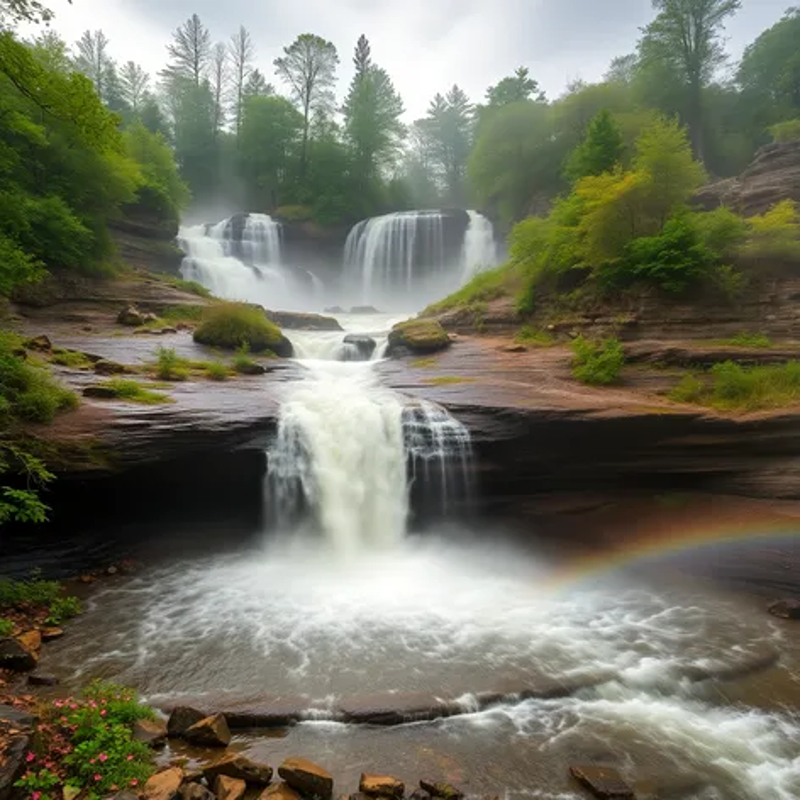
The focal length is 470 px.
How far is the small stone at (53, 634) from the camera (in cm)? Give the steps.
Opposite edges: (40, 636), (64, 631)
Actual span ≈ 30.7 cm
Span in the image = √((64 − 40)² + (636 − 631)²) = 25 px
Distance = focal length × actual span ÷ span in the image = 470 × 30.7 ÷ 25 = 577.2 cm
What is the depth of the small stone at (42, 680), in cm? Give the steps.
Opposite edges: (27, 680), (58, 680)
Actual span ≈ 32.5 cm
Span in the image = 58 − 27 = 31 px
Distance = focal length × actual span ÷ span in the image = 470 × 32.5 ÷ 31 = 492.7 cm
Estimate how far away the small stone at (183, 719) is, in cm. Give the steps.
Opposite edges: (168, 735), (200, 710)
Actual span ≈ 37.6 cm
Span in the image = √((200 − 168)² + (735 − 710)²) = 41 px
Distance = focal length × actual span ÷ span in the image = 470 × 37.6 ÷ 41 = 431.0 cm
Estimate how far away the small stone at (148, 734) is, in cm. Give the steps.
Opposite edges: (134, 732), (167, 732)
Actual span ≈ 30.3 cm
Span in the image = 167 − 134 = 33 px
Distance = focal length × actual span ÷ span in the image = 470 × 30.3 ÷ 33 = 431.5 cm
